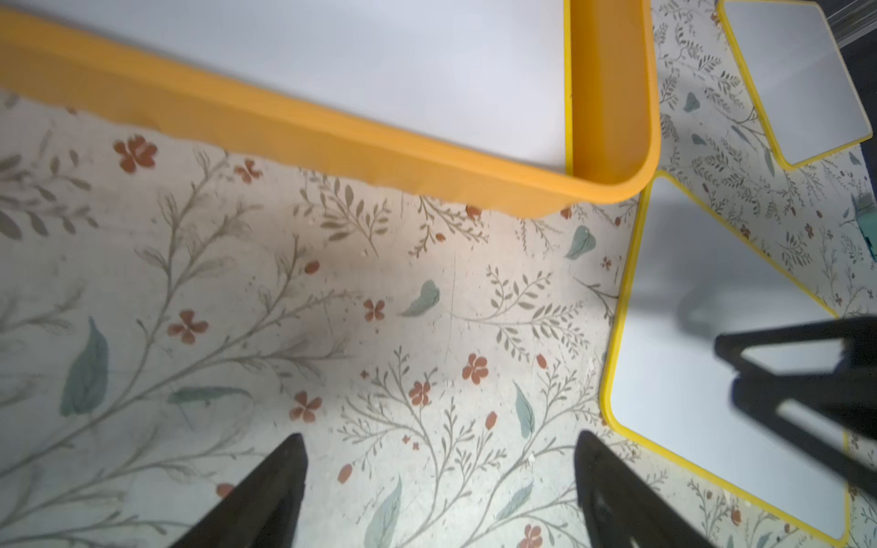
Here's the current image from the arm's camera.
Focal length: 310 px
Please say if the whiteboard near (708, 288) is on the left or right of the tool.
right
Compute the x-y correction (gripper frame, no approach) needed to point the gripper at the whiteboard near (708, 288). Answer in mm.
right: 239, then down: 45
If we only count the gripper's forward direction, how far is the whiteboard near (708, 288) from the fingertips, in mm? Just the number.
174
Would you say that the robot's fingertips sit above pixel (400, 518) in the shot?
yes
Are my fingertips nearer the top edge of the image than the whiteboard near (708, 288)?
no
